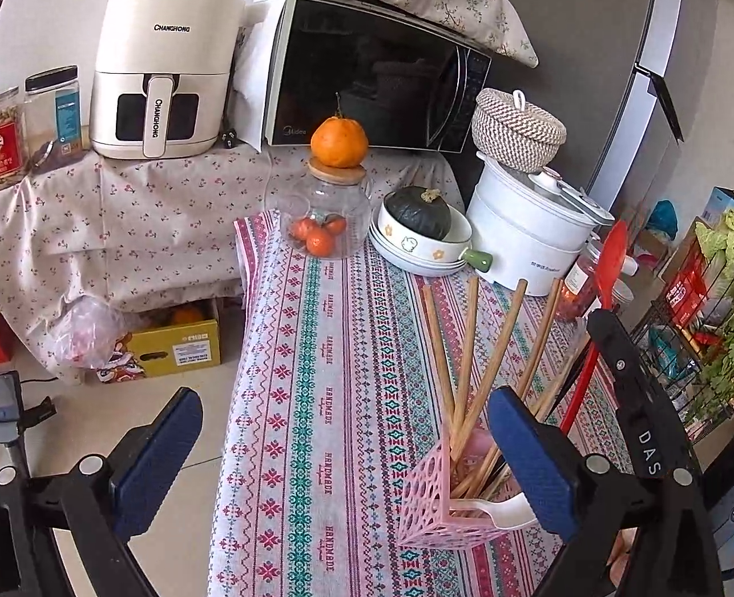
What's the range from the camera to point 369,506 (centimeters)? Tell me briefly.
Looks like 26.4 cm.
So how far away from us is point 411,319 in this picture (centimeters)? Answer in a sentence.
The depth is 45.6 cm.
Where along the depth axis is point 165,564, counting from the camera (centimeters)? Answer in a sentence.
That's 36.7 cm.
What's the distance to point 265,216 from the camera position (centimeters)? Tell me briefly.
58.5 cm or so.
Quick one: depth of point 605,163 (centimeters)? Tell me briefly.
Somewhere near 59.6 cm.
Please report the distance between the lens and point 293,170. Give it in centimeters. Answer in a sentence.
It's roughly 57.2 cm from the lens.
